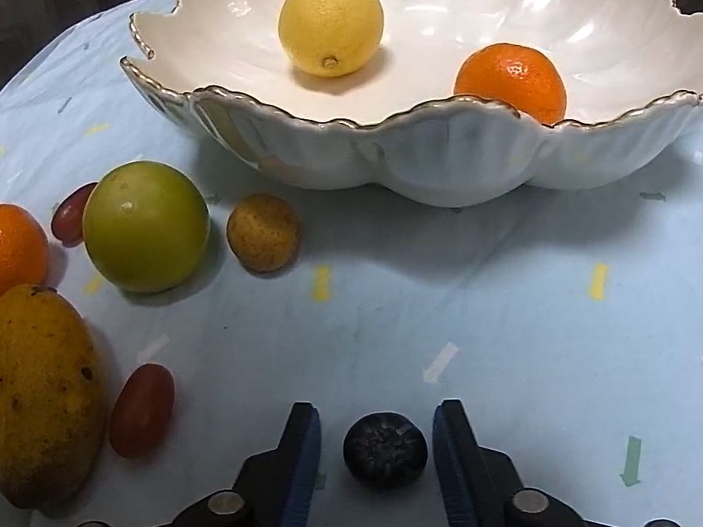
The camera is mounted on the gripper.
Prompt: If the gripper is at the image centre, which way, left or right, must it move in the image to reach the light blue cloth at (594, 348)?
Response: Right.

Prompt: Splitting the picture with one vertical line so the lemon and the small orange at (512, 83) land on different sides, which side gets the small orange at (512, 83): right or left?
Response: Right.

Prompt: Scanning the photo from left to right, which object comes up first: the small orange at (512, 83) or the lemon?
Response: The lemon.

Prompt: If the lemon were picked up and set down right beside the small dark fruit at (386, 449), would it have moved mostly toward the camera or away from the camera?
Response: Toward the camera.

Prompt: If the camera were focused on the small dark fruit at (386, 449), would switching to the lemon mean focusing farther away?
Response: Yes.

